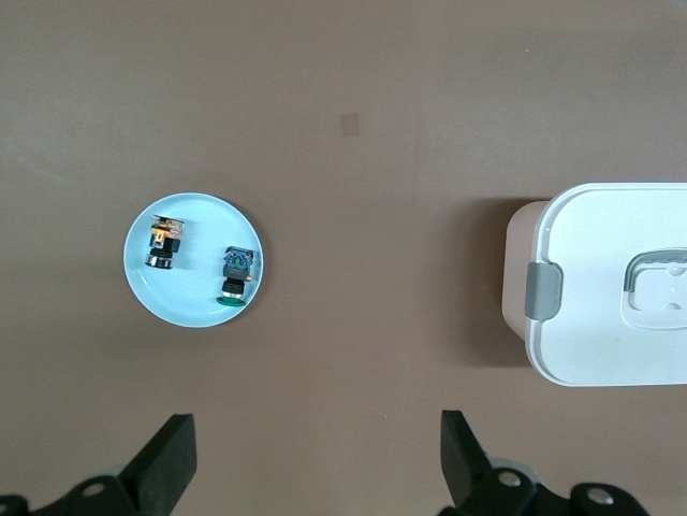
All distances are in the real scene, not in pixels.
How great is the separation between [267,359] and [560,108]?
553 millimetres

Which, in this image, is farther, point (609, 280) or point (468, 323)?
point (468, 323)

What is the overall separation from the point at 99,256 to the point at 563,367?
0.61 m

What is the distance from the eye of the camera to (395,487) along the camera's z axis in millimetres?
660

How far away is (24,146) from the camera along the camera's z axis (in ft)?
1.77

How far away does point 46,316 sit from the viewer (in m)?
0.58

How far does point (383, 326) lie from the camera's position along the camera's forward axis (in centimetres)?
61.5

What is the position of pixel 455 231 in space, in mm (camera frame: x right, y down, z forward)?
(157, -45, 601)

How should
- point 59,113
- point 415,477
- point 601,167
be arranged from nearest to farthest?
point 59,113 < point 601,167 < point 415,477

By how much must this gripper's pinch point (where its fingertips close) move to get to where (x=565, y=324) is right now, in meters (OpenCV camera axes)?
(0.257, 0.007, 0.304)

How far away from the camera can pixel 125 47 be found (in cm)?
52.9

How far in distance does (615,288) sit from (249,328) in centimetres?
46.8

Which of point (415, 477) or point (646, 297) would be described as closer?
point (646, 297)

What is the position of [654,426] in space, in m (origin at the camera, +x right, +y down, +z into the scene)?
(0.505, 0.268, 0.678)

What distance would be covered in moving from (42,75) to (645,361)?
2.691ft

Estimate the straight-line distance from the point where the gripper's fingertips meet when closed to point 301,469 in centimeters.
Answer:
54.7

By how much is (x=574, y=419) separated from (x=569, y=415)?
0.01 meters

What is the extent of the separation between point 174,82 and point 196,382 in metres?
0.42

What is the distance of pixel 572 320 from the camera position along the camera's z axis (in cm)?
46.8

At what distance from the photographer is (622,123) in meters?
0.59

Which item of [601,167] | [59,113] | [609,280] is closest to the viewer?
[609,280]

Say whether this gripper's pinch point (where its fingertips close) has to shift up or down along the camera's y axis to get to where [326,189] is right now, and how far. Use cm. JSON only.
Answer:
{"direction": "up", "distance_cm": 16.3}

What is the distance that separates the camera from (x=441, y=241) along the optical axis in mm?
601

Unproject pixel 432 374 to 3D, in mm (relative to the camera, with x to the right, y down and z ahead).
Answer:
(130, 170, 633)

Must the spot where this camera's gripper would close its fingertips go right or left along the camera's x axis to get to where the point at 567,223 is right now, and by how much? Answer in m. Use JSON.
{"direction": "right", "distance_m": 0.250}

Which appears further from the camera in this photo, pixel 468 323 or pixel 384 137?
pixel 468 323

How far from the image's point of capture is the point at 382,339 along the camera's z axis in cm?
61.9
